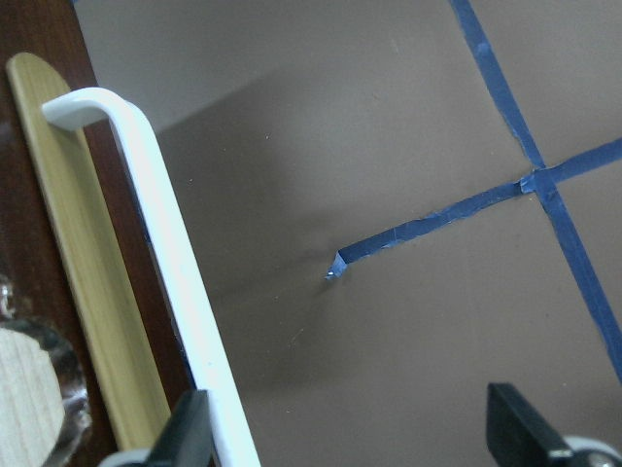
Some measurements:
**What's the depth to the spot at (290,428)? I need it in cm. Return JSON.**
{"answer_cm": 27.9}

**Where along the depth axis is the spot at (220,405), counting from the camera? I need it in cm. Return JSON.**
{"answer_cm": 14.0}

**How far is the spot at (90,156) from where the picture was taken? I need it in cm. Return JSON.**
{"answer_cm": 17.2}

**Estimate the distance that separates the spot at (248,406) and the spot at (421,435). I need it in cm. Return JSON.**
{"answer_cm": 10.8}

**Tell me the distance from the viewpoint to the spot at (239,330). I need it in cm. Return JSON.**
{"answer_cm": 28.8}

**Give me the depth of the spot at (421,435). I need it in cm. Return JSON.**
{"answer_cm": 25.8}

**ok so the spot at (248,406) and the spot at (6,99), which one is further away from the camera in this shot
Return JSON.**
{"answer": "spot at (248,406)"}

